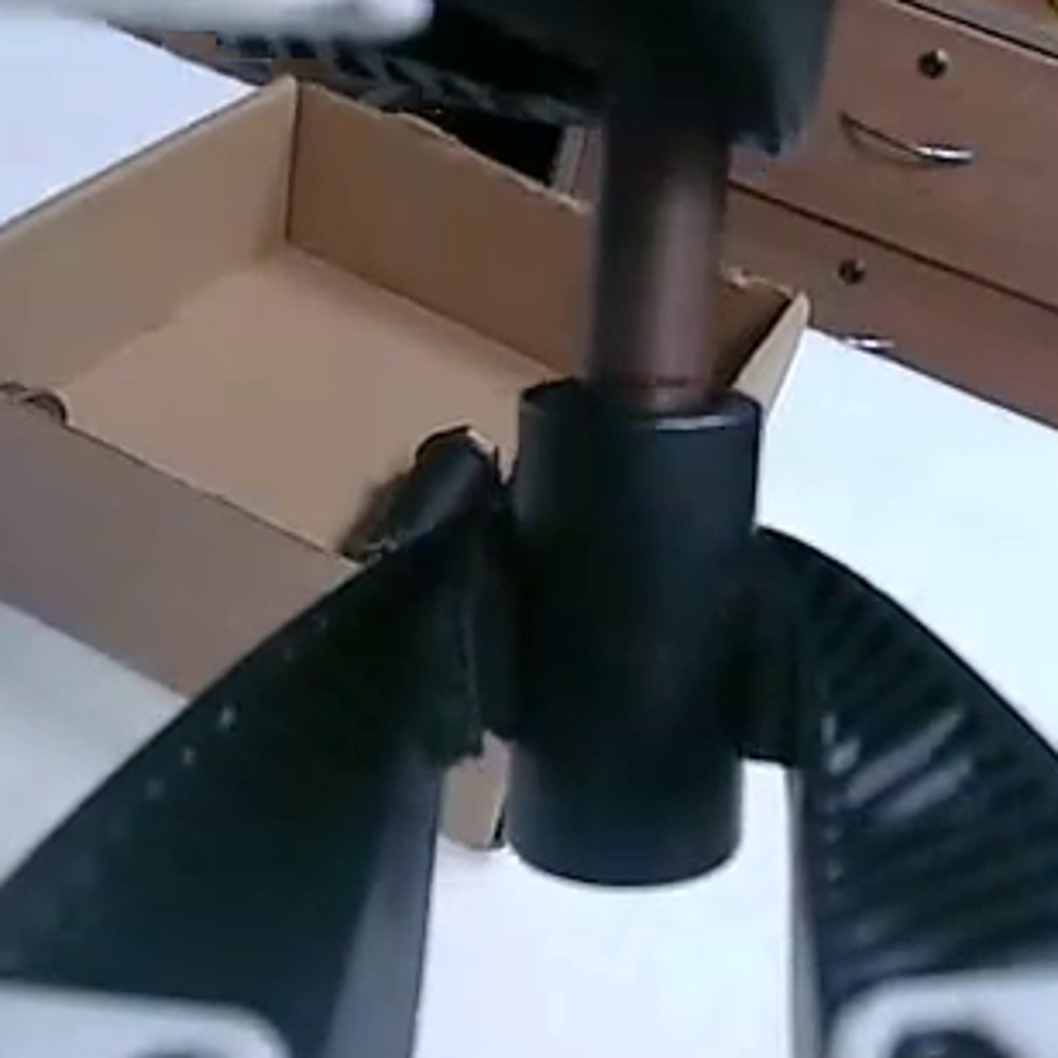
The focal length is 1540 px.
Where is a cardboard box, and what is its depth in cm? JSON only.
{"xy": [132, 410], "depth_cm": 37.4}
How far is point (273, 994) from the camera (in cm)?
8.3
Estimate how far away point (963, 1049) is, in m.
0.077
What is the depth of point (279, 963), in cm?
8.5
